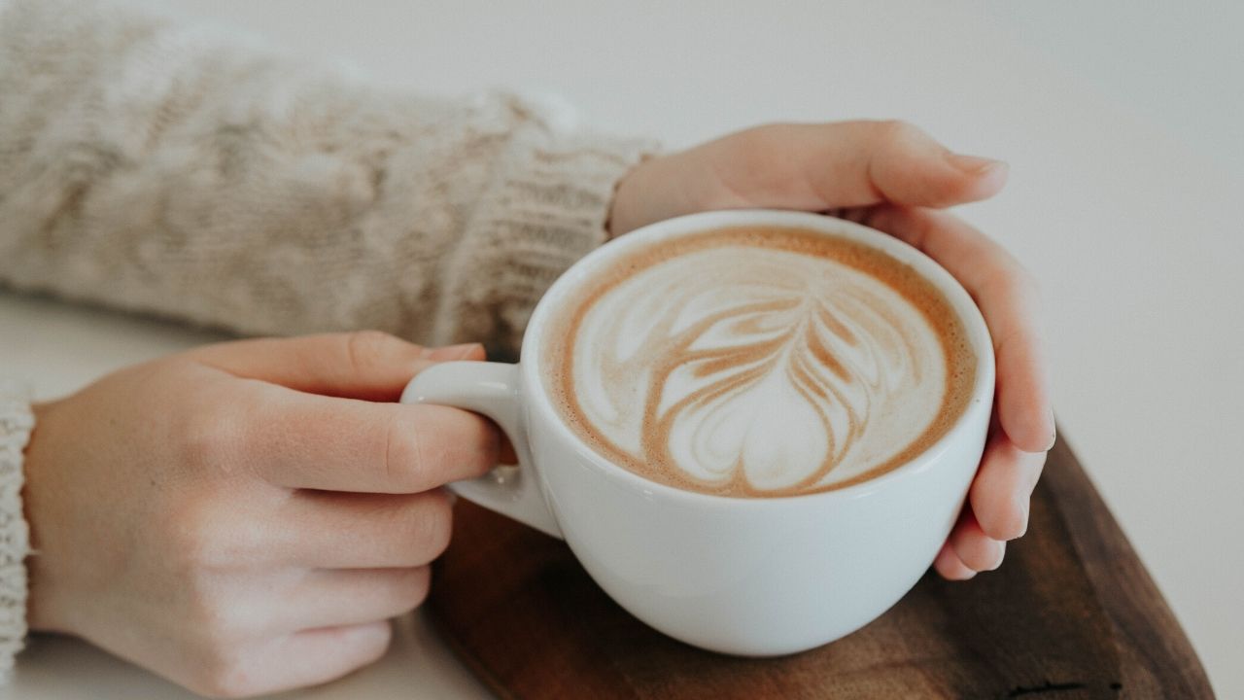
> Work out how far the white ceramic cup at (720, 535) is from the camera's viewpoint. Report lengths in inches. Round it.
13 in.
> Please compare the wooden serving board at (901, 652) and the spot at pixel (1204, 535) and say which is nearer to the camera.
Should be the wooden serving board at (901, 652).
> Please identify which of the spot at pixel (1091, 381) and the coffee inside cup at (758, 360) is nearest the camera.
The coffee inside cup at (758, 360), by the look of it.
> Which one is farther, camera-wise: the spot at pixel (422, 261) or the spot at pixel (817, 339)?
Farther: the spot at pixel (422, 261)
